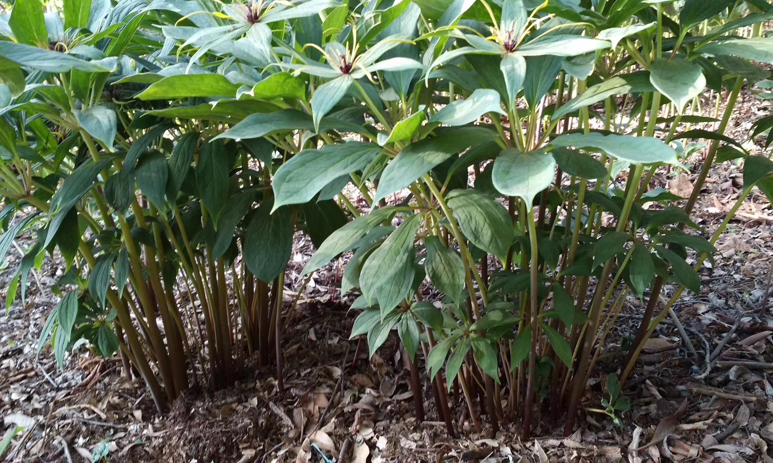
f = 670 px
The curled dry leaf near x=666, y=427: how long? A rough figure will do. Spell it out.
Nine centimetres
teleop here, will the small stick near x=718, y=392 fit between the pads at 2.1 centimetres open?
Yes
Actual length of the small stick near x=718, y=392, please. A rough figure will do. Spell it out.
Nine centimetres
